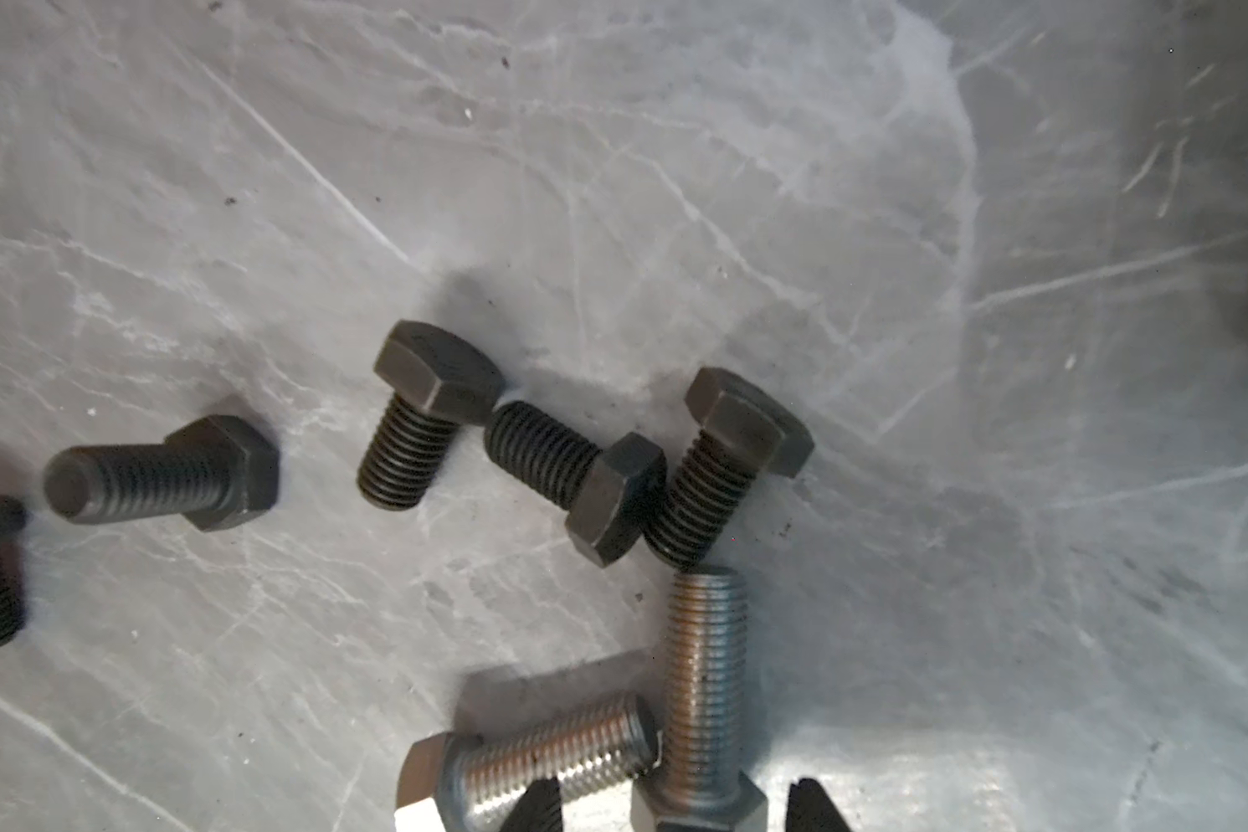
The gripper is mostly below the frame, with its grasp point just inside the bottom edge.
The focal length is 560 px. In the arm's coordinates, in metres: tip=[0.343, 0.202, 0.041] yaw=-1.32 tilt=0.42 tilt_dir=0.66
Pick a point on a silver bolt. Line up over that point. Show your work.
Silver bolt: at (465, 779)
Where the gripper would land: (679, 764)
Error right in the picture ≈ -0.043 m
Error up in the picture ≈ -0.006 m
Picture right, in the arm's axes = (cos(yaw), sin(yaw)) = (cos(-1.32), sin(-1.32)) = (0.248, -0.969)
Picture up, in the arm's axes = (-sin(yaw), cos(yaw)) = (0.969, 0.248)
Move = error right · picture right + error up · picture up = -0.043 · (0.248, -0.969) + (-0.006) · (0.969, 0.248) = (-0.016, 0.040) m
New position = tip + move = (0.343, 0.202) + (-0.016, 0.040) = (0.327, 0.242) m
Length of the move = √((-0.016)² + 0.040²) = 0.043 m
Lined up already (within 0.02 m)? 0.043 ≥ 0.02, so no
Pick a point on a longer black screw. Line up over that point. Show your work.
Longer black screw: at (599, 483)
Where the gripper would land: (679, 764)
Error right in the picture ≈ -0.013 m
Error up in the picture ≈ 0.051 m
Picture right, in the arm's axes = (cos(yaw), sin(yaw)) = (cos(-1.32), sin(-1.32)) = (0.248, -0.969)
Picture up, in the arm's axes = (-sin(yaw), cos(yaw)) = (0.969, 0.248)
Move = error right · picture right + error up · picture up = -0.013 · (0.248, -0.969) + 0.051 · (0.969, 0.248) = (0.046, 0.025) m
New position = tip + move = (0.343, 0.202) + (0.046, 0.025) = (0.389, 0.227) m
Length of the move = √(0.046² + 0.025²) = 0.052 m
Lined up already (within 0.02 m)? 0.052 ≥ 0.02, so no
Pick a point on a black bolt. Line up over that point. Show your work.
Black bolt: at (208, 475)
Where the gripper would land: (679, 764)
Error right in the picture ≈ -0.099 m
Error up in the picture ≈ 0.051 m
Picture right, in the arm's axes = (cos(yaw), sin(yaw)) = (cos(-1.32), sin(-1.32)) = (0.248, -0.969)
Picture up, in the arm's axes = (-sin(yaw), cos(yaw)) = (0.969, 0.248)
Move = error right · picture right + error up · picture up = -0.099 · (0.248, -0.969) + 0.051 · (0.969, 0.248) = (0.025, 0.109) m
New position = tip + move = (0.343, 0.202) + (0.025, 0.109) = (0.368, 0.311) m
Length of the move = √(0.025² + 0.109²) = 0.112 m
Lined up already (within 0.02 m)? 0.112 ≥ 0.02, so no
